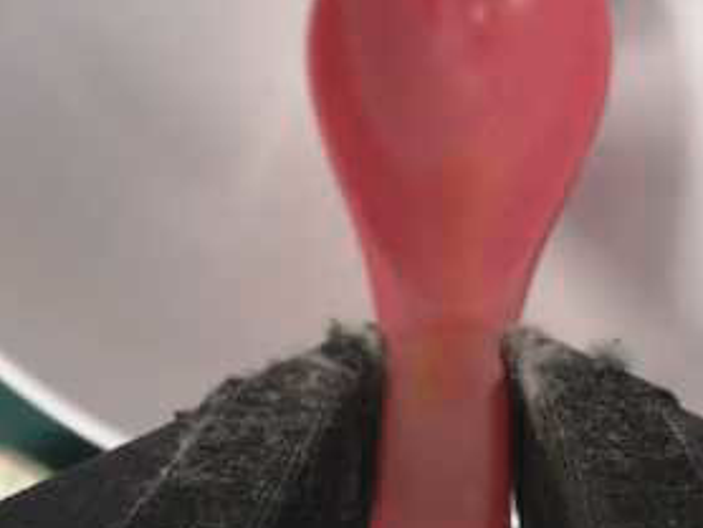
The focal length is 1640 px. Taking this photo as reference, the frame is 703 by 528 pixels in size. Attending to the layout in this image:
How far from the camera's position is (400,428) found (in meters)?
0.16

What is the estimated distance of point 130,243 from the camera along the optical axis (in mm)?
216

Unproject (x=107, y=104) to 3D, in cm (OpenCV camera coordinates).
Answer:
(-3.3, -2.1, 22.4)

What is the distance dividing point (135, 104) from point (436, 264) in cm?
6.5

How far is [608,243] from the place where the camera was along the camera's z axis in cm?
21.7

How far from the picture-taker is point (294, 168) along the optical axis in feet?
0.75

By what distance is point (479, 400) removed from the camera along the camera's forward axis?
16.4cm

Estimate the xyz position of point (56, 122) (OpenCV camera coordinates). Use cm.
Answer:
(-3.8, -1.8, 21.8)

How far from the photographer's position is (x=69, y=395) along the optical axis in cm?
19.7

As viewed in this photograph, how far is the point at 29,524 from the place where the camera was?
103 millimetres

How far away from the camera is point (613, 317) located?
0.686 ft

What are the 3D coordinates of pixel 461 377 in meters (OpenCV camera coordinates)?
(0.011, 0.012, 0.166)

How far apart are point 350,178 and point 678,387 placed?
47mm

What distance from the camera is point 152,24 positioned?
0.23 meters
